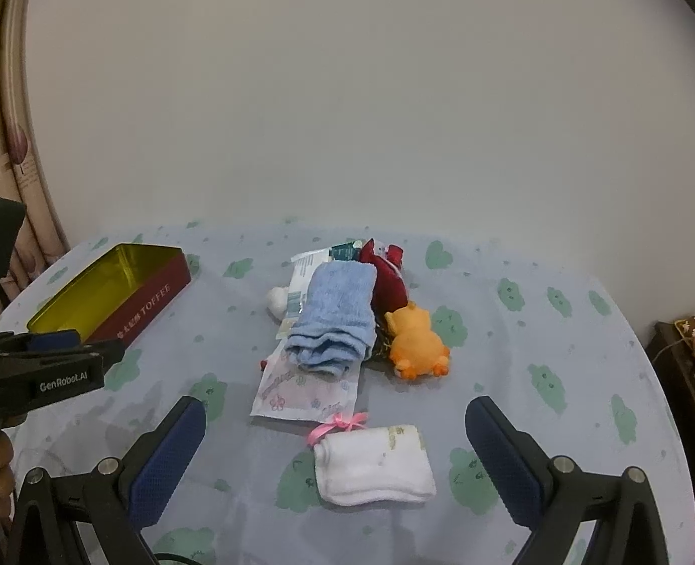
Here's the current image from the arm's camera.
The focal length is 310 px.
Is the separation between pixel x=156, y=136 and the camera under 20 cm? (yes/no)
No
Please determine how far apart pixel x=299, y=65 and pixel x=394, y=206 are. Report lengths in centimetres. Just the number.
28.4
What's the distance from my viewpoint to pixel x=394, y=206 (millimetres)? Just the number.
512
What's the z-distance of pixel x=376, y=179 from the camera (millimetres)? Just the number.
491
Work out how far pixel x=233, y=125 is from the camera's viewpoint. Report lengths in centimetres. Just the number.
44.6
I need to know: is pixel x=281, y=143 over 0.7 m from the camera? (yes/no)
No
